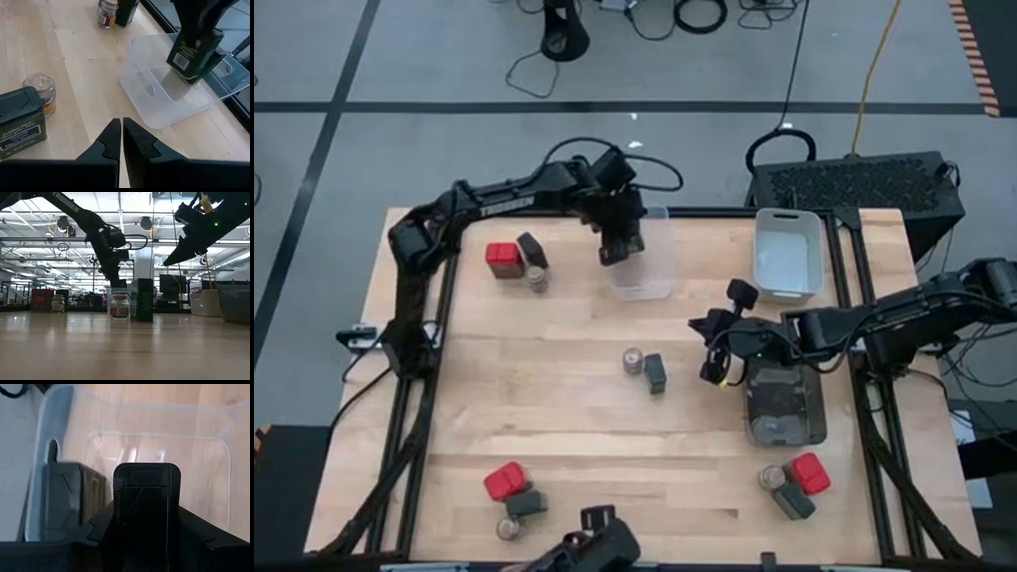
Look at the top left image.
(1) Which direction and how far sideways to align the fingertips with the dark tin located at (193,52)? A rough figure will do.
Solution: 13 cm to the right
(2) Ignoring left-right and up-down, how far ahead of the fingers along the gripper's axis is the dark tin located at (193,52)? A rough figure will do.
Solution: about 19 cm
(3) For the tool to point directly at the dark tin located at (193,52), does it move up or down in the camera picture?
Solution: up
